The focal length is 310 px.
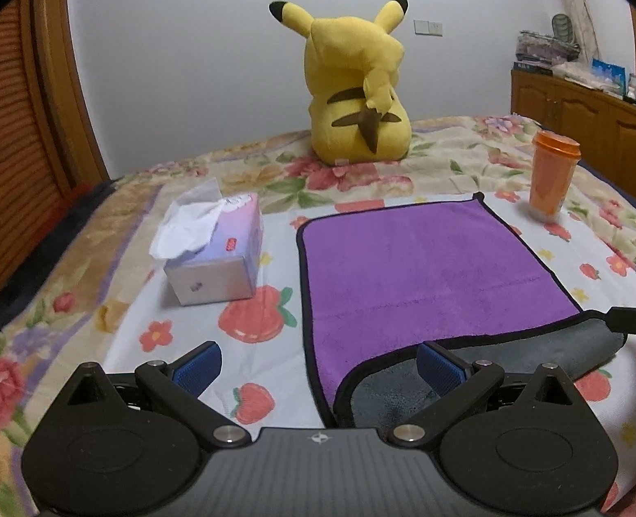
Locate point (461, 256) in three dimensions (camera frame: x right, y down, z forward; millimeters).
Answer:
(166, -4, 326)

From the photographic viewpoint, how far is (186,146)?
1.51m

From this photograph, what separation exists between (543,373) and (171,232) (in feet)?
1.10

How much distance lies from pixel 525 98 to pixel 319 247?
1835 millimetres

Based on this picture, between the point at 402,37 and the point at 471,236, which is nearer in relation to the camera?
the point at 471,236

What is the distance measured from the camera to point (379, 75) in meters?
0.52

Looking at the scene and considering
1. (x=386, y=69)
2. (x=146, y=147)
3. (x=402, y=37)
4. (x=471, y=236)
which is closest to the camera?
(x=471, y=236)

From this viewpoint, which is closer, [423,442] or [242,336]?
[423,442]

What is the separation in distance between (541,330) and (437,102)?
1.68 meters

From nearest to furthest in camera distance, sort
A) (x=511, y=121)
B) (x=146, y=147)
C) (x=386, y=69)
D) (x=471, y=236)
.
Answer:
(x=471, y=236), (x=386, y=69), (x=511, y=121), (x=146, y=147)

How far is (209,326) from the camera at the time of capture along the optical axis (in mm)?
286

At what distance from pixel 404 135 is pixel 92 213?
0.73 m

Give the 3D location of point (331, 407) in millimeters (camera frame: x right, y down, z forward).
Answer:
(9, 108, 202)

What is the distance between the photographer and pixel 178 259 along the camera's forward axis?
0.943 feet

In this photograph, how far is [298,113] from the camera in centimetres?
148.9

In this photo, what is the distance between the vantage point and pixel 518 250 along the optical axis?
32.3 centimetres

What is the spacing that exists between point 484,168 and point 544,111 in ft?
4.10

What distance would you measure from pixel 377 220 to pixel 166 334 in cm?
29.7

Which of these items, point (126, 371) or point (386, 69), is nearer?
point (126, 371)

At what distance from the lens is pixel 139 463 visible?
0.04 metres

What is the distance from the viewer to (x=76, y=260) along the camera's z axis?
419 mm

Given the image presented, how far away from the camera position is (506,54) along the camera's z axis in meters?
1.28

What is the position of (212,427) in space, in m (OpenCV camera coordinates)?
(-0.025, 0.039, 0.060)
